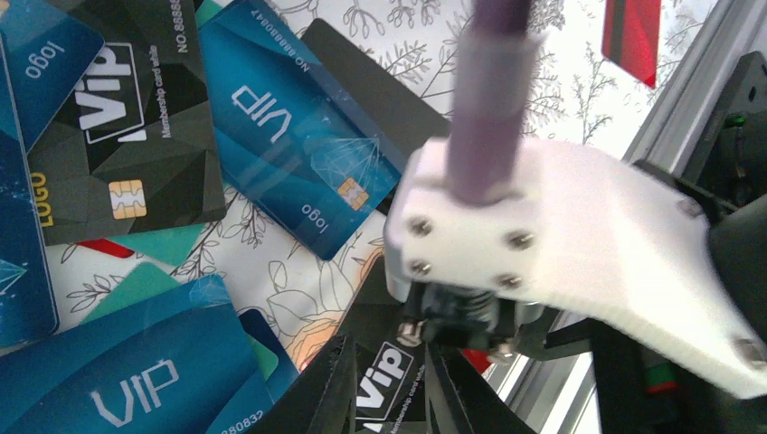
Dragging the blue card located at <54, 45> to the right in the image: away from the centre or toward the centre? toward the centre
If the photo were flipped upside down, which of the blue card located at <54, 45> or the glossy black card located at <123, 155> would end up nearer the bottom edge? the blue card
